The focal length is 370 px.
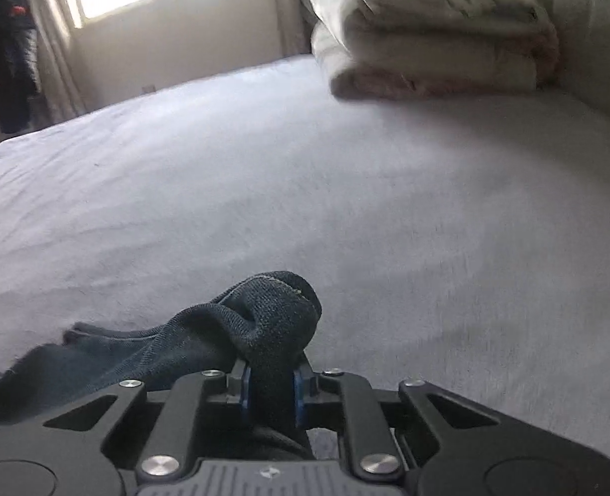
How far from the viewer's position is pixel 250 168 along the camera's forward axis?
0.483 meters

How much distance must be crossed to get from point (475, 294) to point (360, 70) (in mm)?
557

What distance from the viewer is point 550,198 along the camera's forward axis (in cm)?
33.5

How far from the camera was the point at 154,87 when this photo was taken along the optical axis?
2.034 m

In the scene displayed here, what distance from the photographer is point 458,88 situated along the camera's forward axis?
0.632 meters

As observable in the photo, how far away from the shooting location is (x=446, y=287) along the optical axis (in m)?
0.264

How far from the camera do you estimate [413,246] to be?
0.306 m

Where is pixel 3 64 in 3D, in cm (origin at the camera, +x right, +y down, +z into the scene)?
(-164.6, -107.3, 137.5)

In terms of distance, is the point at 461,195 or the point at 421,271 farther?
the point at 461,195

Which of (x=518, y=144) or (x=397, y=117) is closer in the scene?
(x=518, y=144)

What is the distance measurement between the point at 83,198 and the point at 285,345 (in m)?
0.527

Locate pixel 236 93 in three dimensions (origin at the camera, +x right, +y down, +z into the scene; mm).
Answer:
(-168, -397, 887)

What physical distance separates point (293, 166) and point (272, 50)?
1.884m

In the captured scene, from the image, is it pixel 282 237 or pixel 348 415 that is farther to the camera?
pixel 282 237

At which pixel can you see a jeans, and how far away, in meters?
(260, 312), 0.136 meters

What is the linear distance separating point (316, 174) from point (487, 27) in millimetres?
477

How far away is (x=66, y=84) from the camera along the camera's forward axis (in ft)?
5.778

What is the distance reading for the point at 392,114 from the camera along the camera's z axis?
579 millimetres

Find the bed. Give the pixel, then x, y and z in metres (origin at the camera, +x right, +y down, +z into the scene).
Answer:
(375, 207), at (0.070, -0.040, 0.361)
